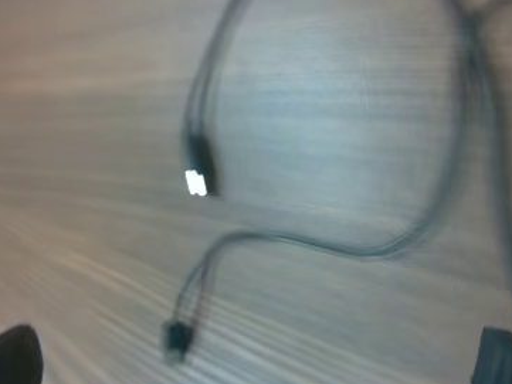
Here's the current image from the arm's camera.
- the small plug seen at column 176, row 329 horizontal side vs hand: Left.
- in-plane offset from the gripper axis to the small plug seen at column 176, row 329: 57mm left; 135mm down.
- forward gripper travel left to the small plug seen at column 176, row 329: 154mm.
